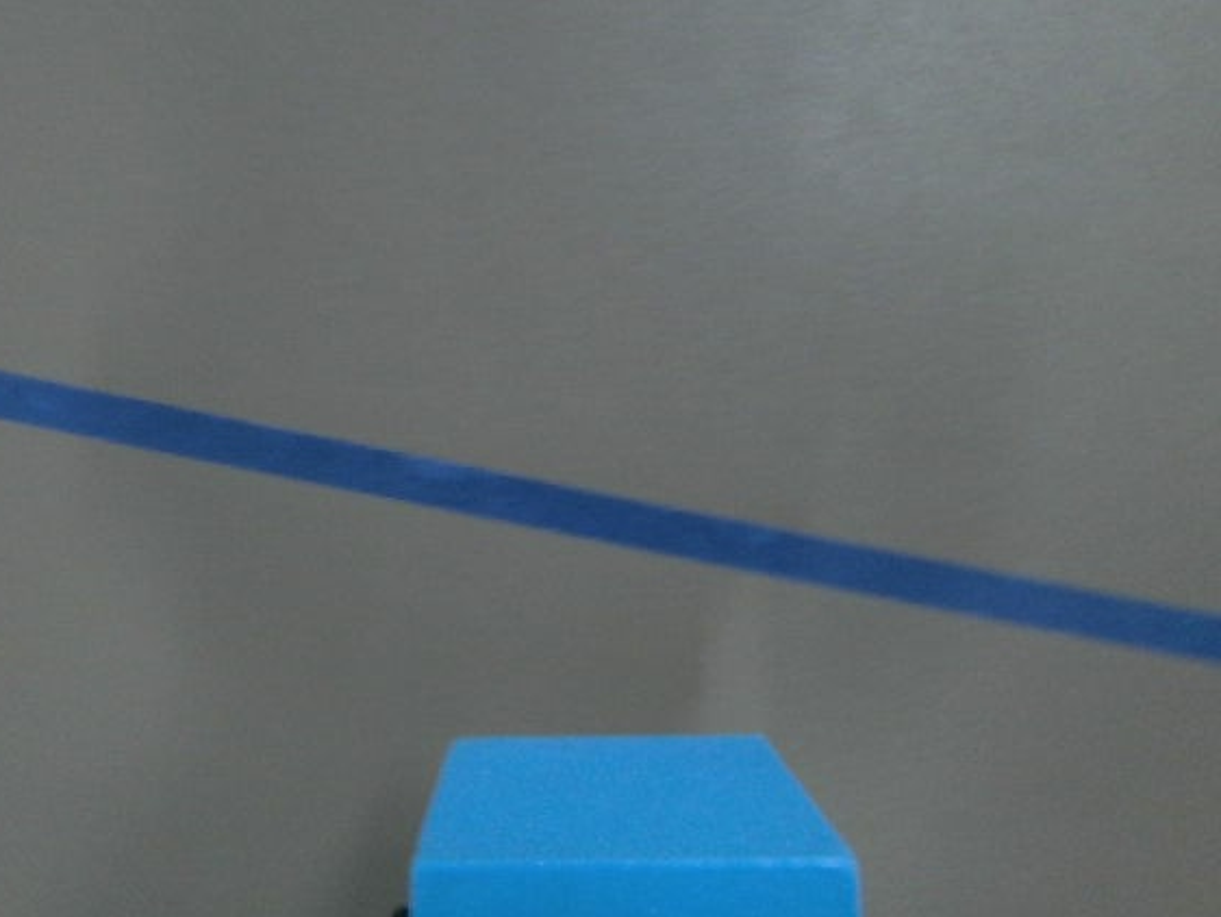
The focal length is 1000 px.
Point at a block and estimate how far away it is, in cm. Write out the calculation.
Position in the image: (637, 842)
Opposite edges: (420, 836), (839, 836)
Size in pixels = 839 - 420 = 419 px
Physical size ≈ 5.3 cm
Distance = focal length * physical size / size in pixels = 1000 * 5.3 / 419 = 12.6 cm
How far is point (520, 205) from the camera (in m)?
0.21
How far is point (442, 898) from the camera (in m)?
0.12
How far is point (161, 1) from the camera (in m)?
0.22
